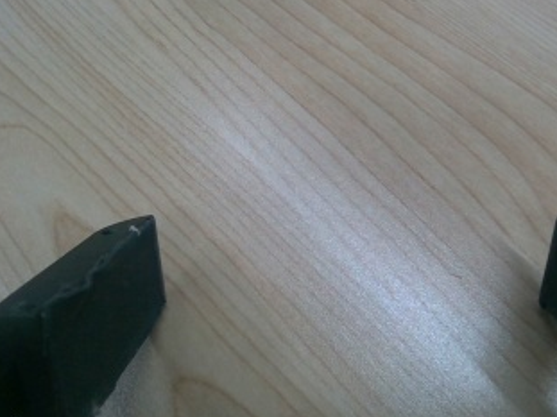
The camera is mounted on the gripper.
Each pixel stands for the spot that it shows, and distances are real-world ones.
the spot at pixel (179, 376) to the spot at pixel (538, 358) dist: 8.4 centimetres
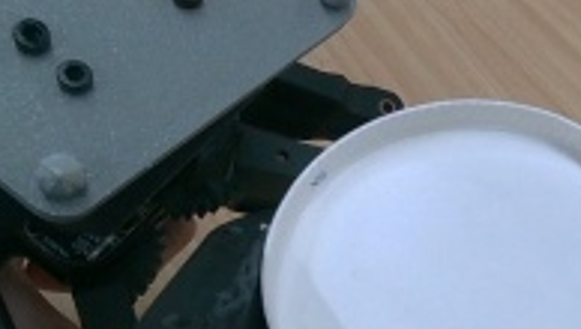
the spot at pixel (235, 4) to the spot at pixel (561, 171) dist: 6.2 centimetres
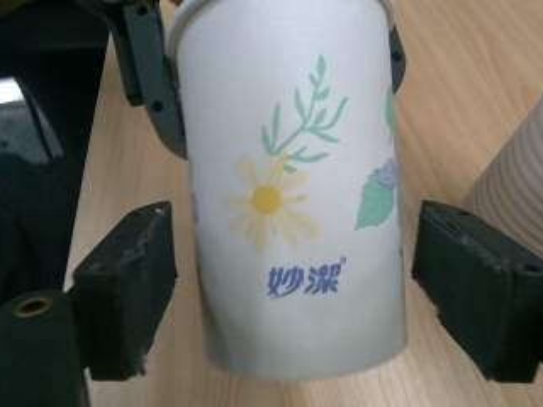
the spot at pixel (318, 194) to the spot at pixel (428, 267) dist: 3.4 centimetres
